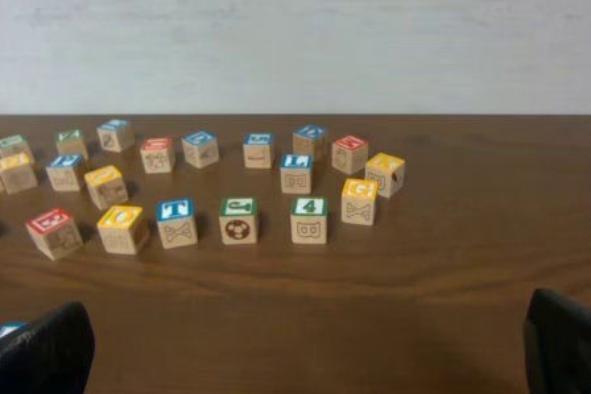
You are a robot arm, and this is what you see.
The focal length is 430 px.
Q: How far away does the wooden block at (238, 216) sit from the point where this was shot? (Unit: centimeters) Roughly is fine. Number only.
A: 37
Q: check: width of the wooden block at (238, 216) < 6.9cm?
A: Yes.
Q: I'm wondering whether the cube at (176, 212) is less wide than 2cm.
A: No.
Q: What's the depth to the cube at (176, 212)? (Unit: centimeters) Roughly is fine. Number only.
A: 37
